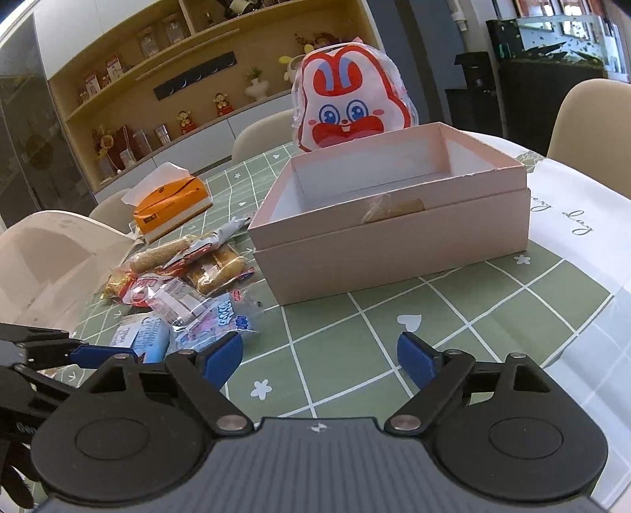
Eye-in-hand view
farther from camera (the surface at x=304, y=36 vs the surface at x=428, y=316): The surface at x=304, y=36
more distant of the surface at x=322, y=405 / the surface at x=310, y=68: The surface at x=310, y=68
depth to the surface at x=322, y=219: 7.3 inches
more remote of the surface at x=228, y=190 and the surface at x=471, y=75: The surface at x=471, y=75
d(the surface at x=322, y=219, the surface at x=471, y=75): 94.6 inches
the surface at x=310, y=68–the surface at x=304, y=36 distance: 49.9 inches
